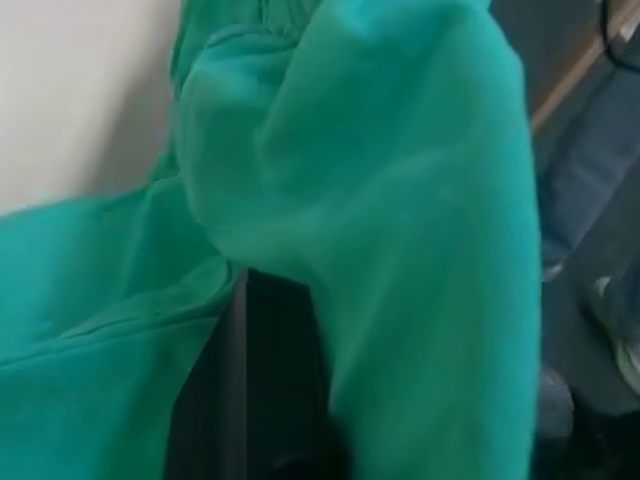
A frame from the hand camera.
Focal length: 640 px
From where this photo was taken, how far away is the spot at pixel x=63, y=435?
roughly 3.7 inches
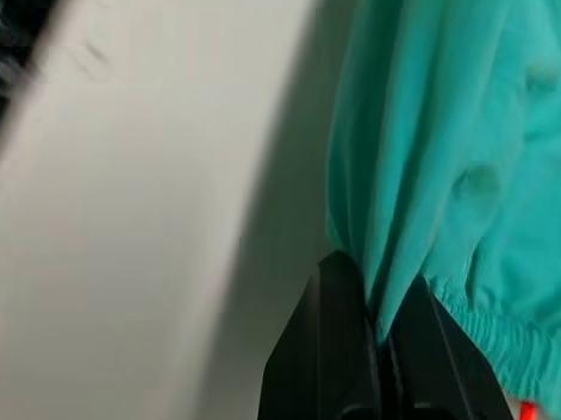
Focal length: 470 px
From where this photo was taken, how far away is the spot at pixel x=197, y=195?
roughly 4.4 inches
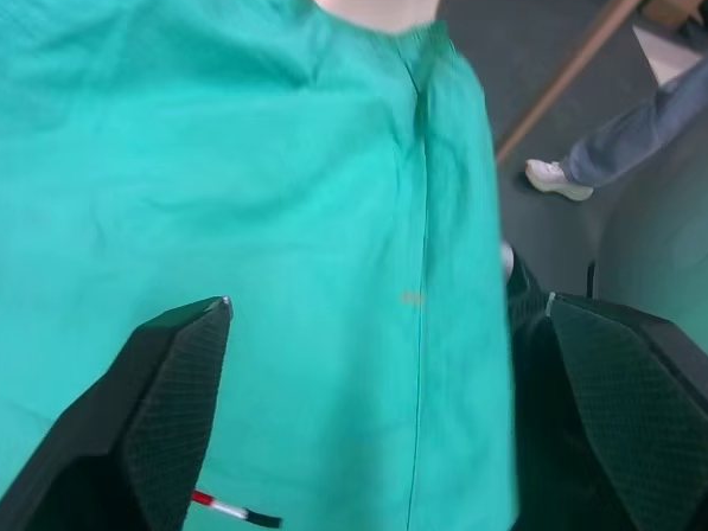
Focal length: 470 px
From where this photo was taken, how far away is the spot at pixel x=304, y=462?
roughly 6.0 inches
